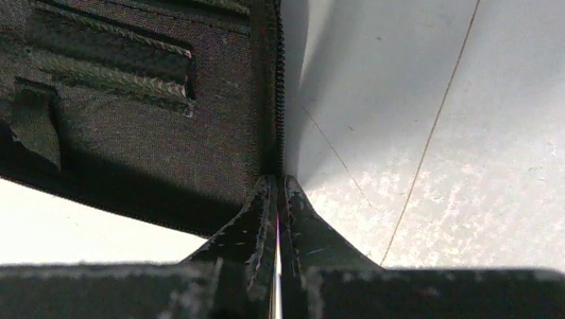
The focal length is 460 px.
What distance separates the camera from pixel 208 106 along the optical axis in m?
0.135

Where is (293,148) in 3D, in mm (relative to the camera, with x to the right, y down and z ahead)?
(3, -3, 141)

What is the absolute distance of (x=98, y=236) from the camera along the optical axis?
0.220 meters

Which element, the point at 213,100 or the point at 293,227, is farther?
the point at 213,100

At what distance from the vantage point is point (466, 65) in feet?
0.346

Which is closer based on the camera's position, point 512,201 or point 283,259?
point 283,259

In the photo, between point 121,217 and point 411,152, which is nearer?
point 411,152

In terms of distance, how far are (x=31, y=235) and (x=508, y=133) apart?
0.238 metres

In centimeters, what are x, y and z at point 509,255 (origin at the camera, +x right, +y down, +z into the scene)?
(6.7, 2.8, 13.6)

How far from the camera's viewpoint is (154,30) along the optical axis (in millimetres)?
124

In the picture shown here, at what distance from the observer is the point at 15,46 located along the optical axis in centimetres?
14.6

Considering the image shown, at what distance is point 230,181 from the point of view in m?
0.153

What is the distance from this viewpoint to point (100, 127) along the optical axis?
0.156 meters

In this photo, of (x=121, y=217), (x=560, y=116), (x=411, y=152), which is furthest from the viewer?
(x=121, y=217)

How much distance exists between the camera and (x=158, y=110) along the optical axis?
142 millimetres

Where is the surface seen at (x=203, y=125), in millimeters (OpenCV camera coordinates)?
(-24, -11, 141)

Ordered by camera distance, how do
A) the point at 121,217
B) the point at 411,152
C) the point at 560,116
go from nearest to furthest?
the point at 560,116 → the point at 411,152 → the point at 121,217

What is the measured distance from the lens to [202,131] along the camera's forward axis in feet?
0.468

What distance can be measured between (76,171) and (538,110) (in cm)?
15.6

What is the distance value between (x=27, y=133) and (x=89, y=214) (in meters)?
0.056

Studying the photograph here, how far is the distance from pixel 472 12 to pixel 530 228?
0.214 ft

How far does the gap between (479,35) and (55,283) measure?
0.317 ft

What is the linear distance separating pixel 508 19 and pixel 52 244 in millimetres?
237
